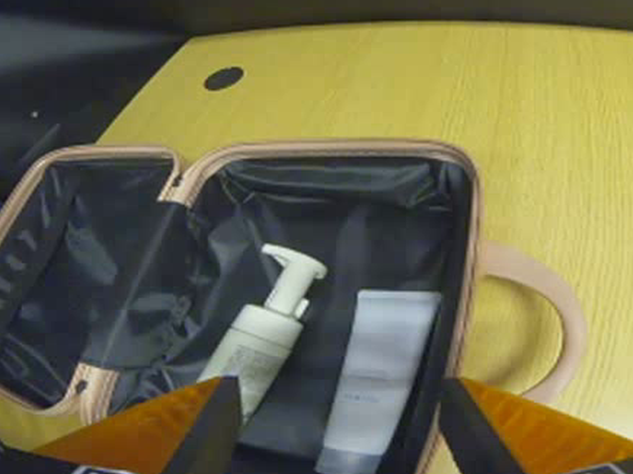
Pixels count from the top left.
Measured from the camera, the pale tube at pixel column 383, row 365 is 266 millimeters away.
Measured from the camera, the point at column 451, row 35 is 449 millimeters away.
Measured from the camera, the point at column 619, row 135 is 323 millimeters away.
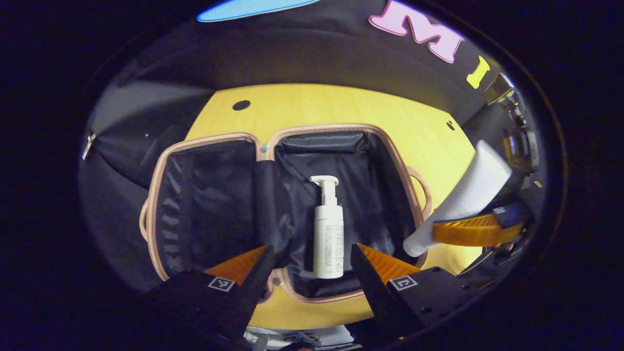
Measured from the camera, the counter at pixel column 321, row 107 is 397 millimeters away.
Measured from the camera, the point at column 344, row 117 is 387 millimeters away.
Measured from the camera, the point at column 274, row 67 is 362 millimeters away.
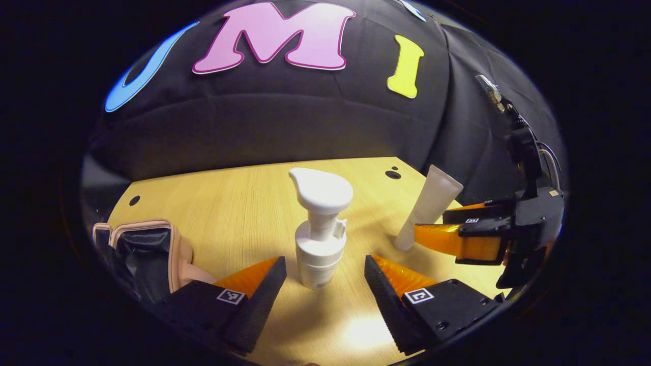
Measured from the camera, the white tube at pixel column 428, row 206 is 198 millimeters away.
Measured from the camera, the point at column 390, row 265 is 118 millimeters away.
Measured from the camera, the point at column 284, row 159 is 480 millimeters away.
